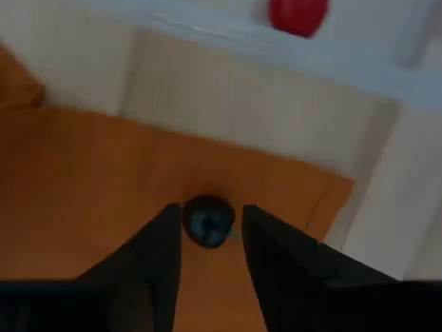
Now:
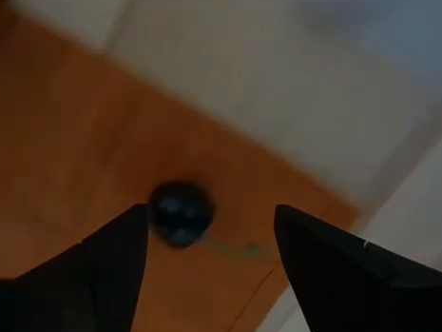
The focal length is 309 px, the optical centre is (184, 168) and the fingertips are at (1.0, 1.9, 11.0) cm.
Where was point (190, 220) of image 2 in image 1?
[218, 223]
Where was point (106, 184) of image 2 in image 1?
[148, 211]
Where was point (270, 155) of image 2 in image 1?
[268, 155]
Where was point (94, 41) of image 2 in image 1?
[110, 109]
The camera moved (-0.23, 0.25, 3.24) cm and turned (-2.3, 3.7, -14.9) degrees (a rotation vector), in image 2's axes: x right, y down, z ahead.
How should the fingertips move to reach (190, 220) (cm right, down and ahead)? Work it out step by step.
Same point in image 1: (218, 223)
Lens distortion: small
Without the rotation = (218, 223) rotated by (2.3, -3.7, 14.9) degrees = (184, 214)
Disparity in x = 184 - 190 = -6 px, too small to triangulate
Depth by eye ~ 12.5 cm
Right of the camera = (x - centre x) * depth / focal length = (190 - 184) * 12.5 / 309 = 0.2 cm
Down from the camera = (y - centre y) * depth / focal length = (220 - 168) * 12.5 / 309 = 2.1 cm
Offset = (right, down, depth) - fingertips = (0.2, 2.1, 12.5) - (1.0, 1.9, 11.0) = (-0.8, 0.2, 1.5) cm
If I closed now, would that point be between the fingertips? maybe
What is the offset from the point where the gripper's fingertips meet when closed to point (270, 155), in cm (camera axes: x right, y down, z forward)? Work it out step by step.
Same point in image 1: (268, 155)
Lens distortion: small
Without the rotation = (268, 155) rotated by (2.3, -3.7, 14.9) degrees = (249, 162)
Disparity in x = 249 - 270 = -21 px
Pixels from centre = 249 - 184 = 65 px
Depth = (focal length * move right - pixels from centre * move ahead) / disparity = (309 * (-0.23) - 65 * 3.24) / (-21) = (-71.07 - 210.6) / (-21) = -281.67 / (-21) = 13.4 cm
Right of the camera = (x - centre x) * depth / focal length = (270 - 184) * 13.4 / 309 = 3.7 cm
Down from the camera = (y - centre y) * depth / focal length = (155 - 168) * 13.4 / 309 = -0.6 cm
Offset = (right, down, depth) - fingertips = (3.7, -0.6, 13.4) - (1.0, 1.9, 11.0) = (2.7, -2.5, 2.4) cm
If I closed now, would that point be between the fingertips? no
